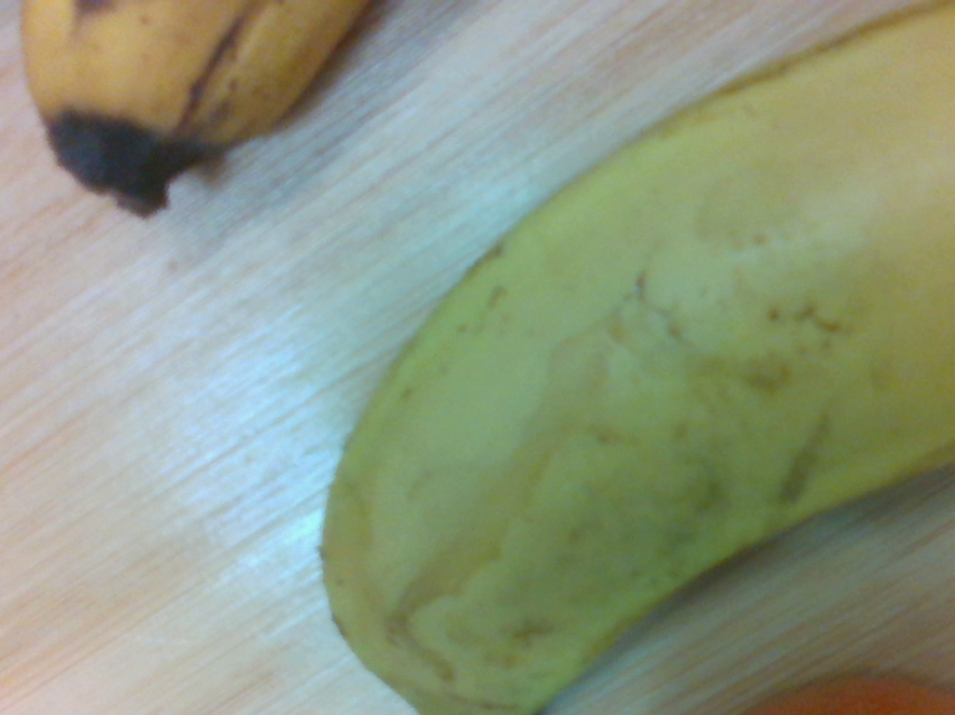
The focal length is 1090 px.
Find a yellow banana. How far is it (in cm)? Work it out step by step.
Location: (759, 362)
Edge pixels: (643, 138), (853, 498)
Apparent size = √((853 − 643)² + (498 − 138)²) = 417 px
Physical size ≈ 3.5 cm
Depth = focal length × physical size ÷ apparent size = 1090 × 3.5 ÷ 417 = 9.1 cm
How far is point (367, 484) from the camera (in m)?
0.099
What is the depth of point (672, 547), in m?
0.094
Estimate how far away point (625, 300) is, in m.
0.086
